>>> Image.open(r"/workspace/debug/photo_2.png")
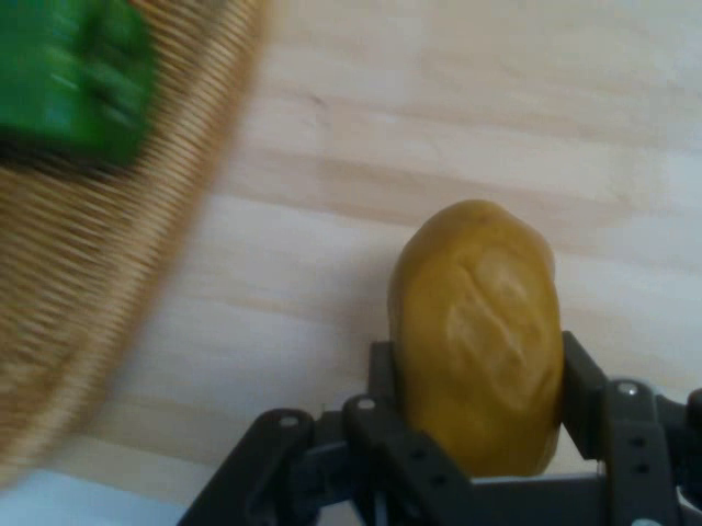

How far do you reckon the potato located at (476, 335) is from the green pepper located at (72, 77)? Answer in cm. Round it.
About 17 cm
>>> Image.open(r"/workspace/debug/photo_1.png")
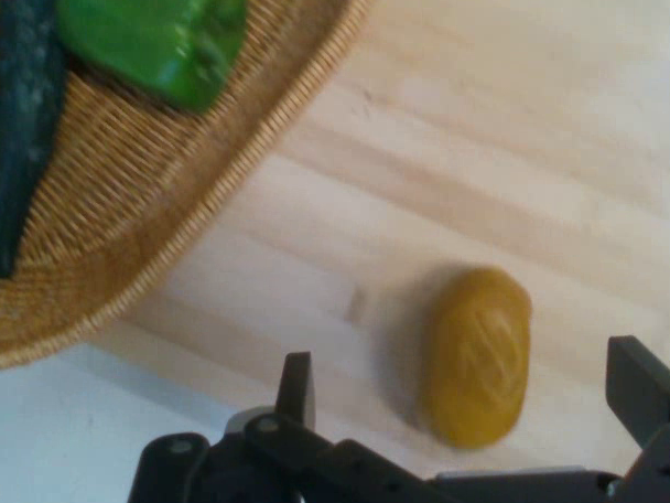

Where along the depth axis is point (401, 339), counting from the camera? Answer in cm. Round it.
About 36 cm
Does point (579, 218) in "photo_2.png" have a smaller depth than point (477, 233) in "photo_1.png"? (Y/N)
Y
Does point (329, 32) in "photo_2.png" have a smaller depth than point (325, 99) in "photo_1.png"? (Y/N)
Y
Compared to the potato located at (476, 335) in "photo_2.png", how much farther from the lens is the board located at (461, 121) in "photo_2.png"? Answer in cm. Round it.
About 13 cm
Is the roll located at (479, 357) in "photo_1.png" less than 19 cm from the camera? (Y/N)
N
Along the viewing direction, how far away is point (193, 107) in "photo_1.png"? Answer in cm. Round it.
About 32 cm
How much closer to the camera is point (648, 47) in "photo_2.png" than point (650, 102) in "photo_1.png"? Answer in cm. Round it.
7 cm
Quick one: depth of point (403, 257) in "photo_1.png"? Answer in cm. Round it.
About 35 cm
